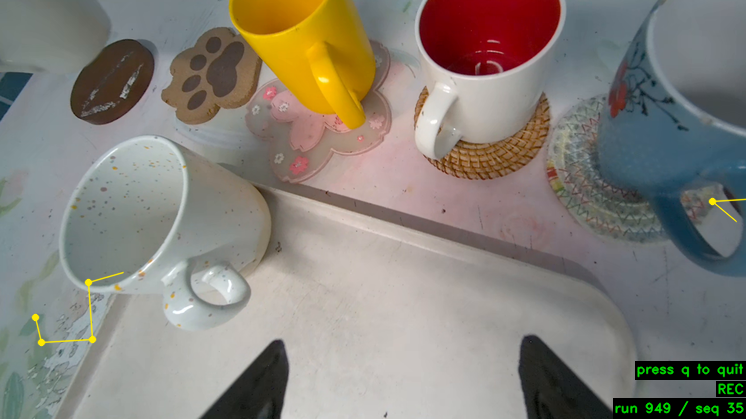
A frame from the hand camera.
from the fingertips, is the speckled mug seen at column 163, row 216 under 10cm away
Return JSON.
{"answer": false}
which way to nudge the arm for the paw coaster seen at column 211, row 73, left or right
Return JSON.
{"answer": "left"}
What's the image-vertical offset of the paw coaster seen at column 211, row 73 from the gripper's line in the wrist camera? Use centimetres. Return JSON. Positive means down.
{"down_cm": -3.5}
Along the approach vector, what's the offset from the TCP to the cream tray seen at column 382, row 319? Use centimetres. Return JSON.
{"answer_cm": 9.0}
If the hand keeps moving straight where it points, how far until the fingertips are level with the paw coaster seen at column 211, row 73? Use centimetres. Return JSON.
{"answer_cm": 29.0}
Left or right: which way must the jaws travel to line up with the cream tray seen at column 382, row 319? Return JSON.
{"answer": "left"}
